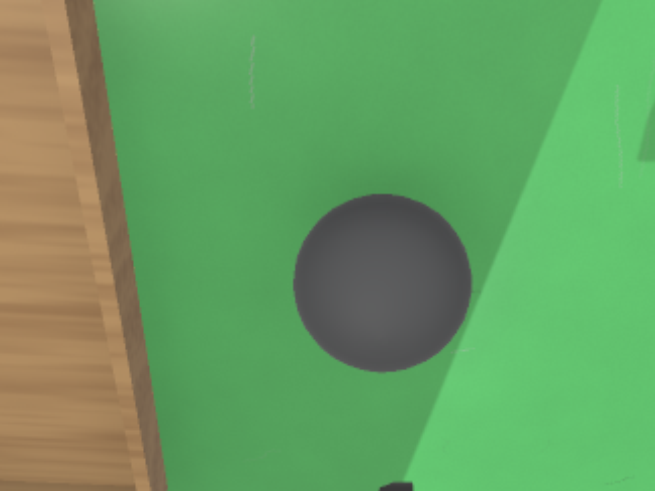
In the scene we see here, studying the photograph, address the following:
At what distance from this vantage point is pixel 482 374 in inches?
7.82

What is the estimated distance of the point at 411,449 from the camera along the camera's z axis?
217 mm

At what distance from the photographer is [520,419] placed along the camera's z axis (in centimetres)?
20.8

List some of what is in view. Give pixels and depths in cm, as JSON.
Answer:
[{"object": "ball", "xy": [383, 283], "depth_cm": 13.8}]

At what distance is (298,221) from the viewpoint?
17.4 centimetres

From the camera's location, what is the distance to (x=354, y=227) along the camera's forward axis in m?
0.144

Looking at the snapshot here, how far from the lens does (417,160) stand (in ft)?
0.535

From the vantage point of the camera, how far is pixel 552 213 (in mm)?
169

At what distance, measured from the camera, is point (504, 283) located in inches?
7.12
